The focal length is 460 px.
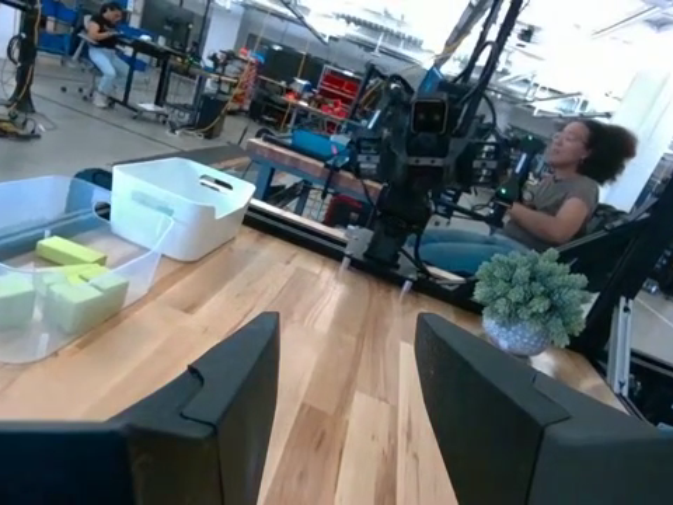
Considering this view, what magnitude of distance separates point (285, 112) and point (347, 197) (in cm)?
285.0

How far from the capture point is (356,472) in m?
0.334

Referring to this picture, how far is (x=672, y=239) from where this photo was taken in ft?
2.219

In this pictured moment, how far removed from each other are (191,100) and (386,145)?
177.78 inches

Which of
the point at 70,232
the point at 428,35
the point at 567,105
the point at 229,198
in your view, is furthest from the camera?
the point at 567,105

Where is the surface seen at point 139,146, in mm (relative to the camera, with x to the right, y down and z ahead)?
(-1911, -1025, 4311)

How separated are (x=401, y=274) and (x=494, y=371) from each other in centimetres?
67.0

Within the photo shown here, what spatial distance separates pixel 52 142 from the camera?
3632 mm

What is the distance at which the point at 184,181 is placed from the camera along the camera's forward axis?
0.697 metres

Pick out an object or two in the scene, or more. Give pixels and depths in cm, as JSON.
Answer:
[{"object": "plant ball", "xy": [532, 298], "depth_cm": 59.1}]

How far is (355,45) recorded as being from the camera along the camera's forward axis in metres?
4.311

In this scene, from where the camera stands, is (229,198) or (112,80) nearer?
(229,198)

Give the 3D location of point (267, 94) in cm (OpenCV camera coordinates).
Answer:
(-68.4, -154.5, 443.6)

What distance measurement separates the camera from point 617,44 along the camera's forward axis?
14.386 ft

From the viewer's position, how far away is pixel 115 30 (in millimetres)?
4223

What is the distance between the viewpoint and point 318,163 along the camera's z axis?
180.6cm

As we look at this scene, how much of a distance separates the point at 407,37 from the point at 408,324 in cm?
422.7

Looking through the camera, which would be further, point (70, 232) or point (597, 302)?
point (597, 302)
